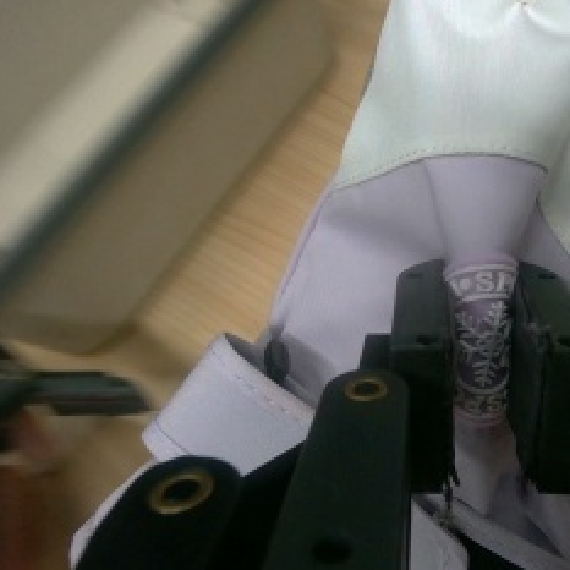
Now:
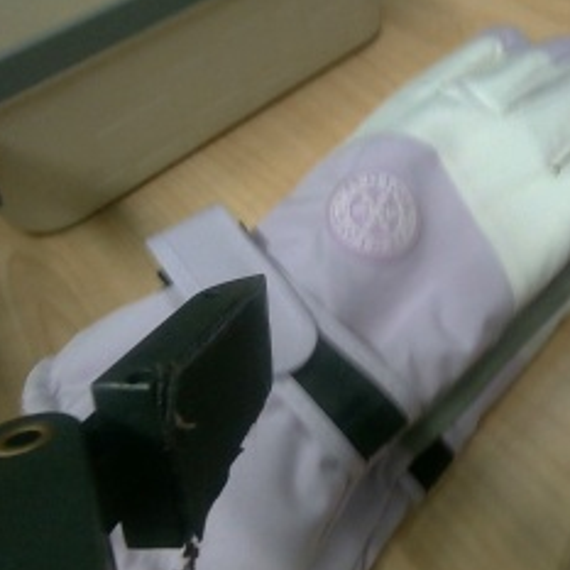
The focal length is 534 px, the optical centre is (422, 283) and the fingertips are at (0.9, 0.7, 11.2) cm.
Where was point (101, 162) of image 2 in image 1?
[124, 276]
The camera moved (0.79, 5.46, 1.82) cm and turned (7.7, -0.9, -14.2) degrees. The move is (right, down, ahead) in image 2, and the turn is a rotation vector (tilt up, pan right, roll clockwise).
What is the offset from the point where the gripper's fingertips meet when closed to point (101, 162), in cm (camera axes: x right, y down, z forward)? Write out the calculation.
In image 1: (124, 276)
Lens distortion: small
Without the rotation = (124, 276) rotated by (-7.7, 0.9, 14.2) degrees = (137, 276)
Parallax in y = 276 - 162 = 114 px
Pixels from centre = 276 - 283 = -7 px
Depth = (focal length * move down - pixels from centre * move ahead) / parallax = (534 * 5.46 - (-7) * 1.82) / 114 = (2915.64 - (-12.74)) / 114 = 2928.38 / 114 = 25.7 cm
Right of the camera ≈ -15.6 cm
Down from the camera ≈ -5.9 cm
From the fingertips = (right, down, depth) - fingertips = (-15.6, -5.9, 25.7) - (0.9, 0.7, 11.2) = (-16.5, -6.6, 14.5) cm
Between the fingers? no
